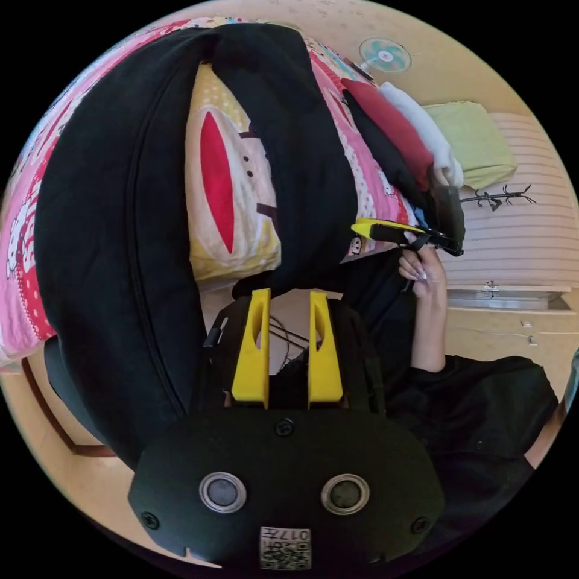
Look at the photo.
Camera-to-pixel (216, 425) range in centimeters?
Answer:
4.5
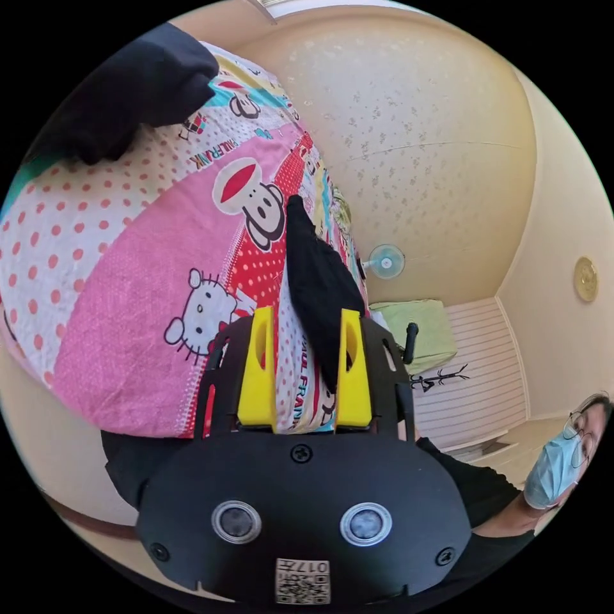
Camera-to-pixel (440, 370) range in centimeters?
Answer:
207.2
